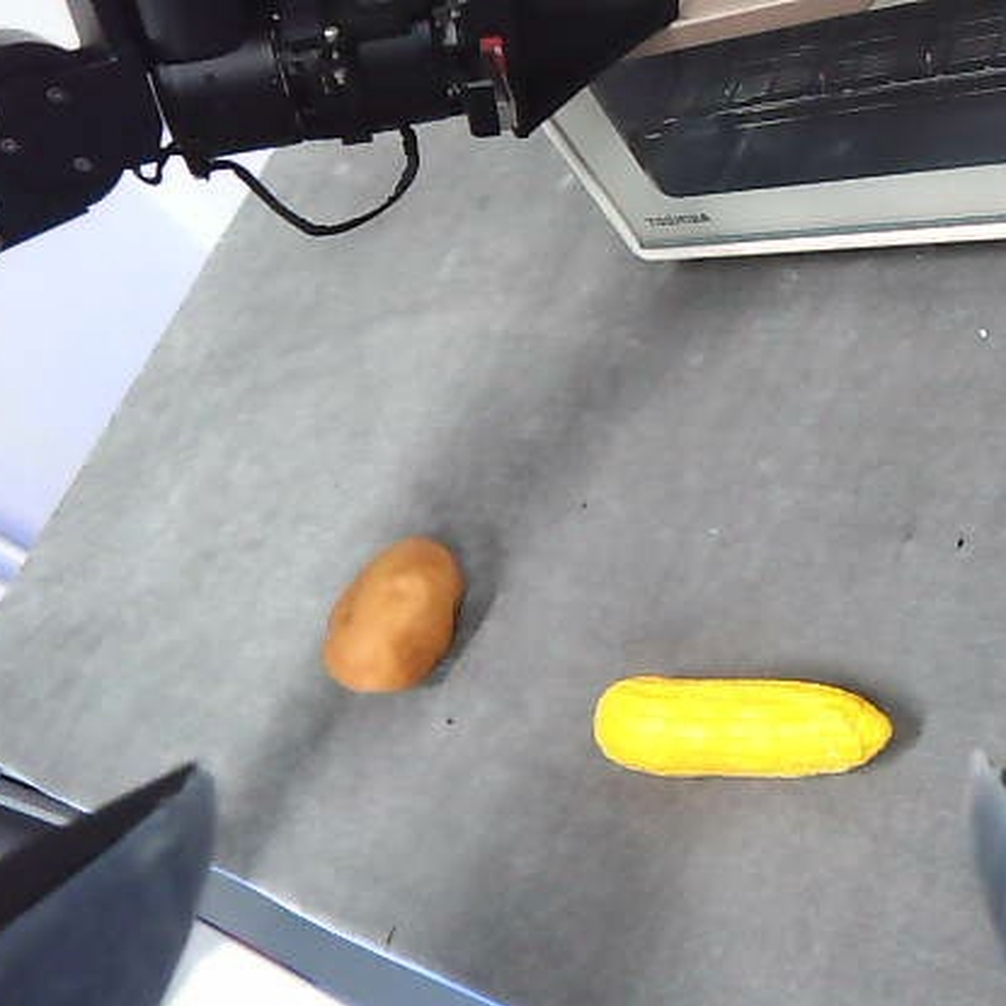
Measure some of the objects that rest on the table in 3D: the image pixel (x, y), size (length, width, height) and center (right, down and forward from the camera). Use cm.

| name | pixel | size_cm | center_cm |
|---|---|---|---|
| yellow corn | [658, 726] | [12.6, 3.7, 3.9] | [10.2, 10.1, 45.5] |
| brown potato | [393, 624] | [8.8, 4.9, 5.0] | [-5.0, 6.8, 60.3] |

